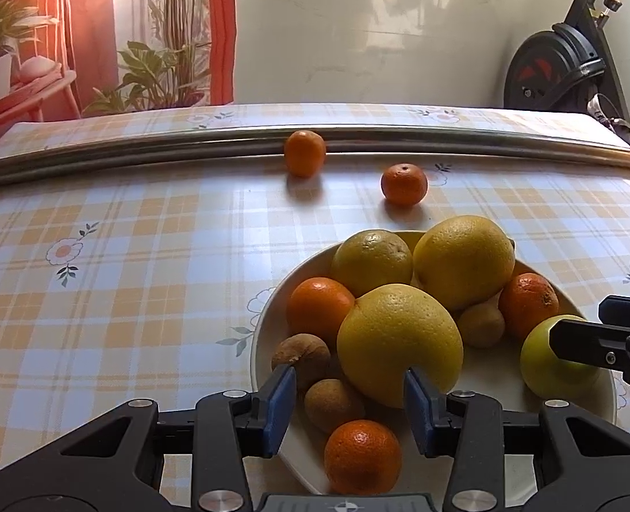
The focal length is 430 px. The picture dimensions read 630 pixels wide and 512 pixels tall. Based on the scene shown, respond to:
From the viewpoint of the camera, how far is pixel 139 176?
371 mm

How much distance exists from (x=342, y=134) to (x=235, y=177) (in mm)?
107

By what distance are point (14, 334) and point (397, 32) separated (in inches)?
58.36

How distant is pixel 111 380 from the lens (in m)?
0.214

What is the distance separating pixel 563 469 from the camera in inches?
2.34

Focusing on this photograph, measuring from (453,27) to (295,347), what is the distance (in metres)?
1.534

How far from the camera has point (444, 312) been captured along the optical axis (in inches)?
7.28

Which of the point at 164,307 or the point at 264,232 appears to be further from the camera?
the point at 264,232

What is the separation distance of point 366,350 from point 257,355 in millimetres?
55

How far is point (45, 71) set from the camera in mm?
715

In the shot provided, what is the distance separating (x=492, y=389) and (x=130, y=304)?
22.3cm

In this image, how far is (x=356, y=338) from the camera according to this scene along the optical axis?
18.1 centimetres

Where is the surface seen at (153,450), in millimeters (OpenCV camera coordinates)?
(-35, 41, 81)

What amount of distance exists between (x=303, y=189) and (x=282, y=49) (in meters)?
1.171

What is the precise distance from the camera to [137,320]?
0.247 meters

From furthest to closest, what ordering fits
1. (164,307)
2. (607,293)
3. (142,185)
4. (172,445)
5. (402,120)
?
(402,120)
(142,185)
(607,293)
(164,307)
(172,445)

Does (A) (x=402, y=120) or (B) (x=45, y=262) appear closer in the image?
(B) (x=45, y=262)

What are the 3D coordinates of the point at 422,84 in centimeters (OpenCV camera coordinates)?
(39.7, -65.2, 150.3)

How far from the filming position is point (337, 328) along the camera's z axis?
8.43 inches

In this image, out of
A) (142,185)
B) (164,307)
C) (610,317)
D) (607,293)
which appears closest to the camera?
(610,317)

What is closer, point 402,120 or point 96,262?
point 96,262

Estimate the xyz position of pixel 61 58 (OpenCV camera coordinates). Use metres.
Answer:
(-0.550, -0.424, 0.734)

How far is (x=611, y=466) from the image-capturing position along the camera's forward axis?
5.6 cm
